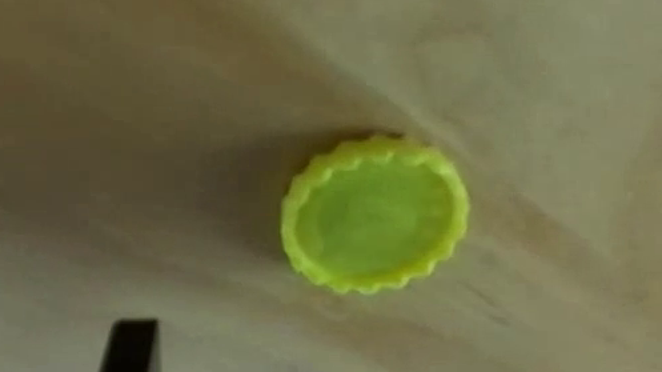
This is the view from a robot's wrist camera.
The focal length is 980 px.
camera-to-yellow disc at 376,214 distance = 6.5 inches
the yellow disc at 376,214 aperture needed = 1.3 inches
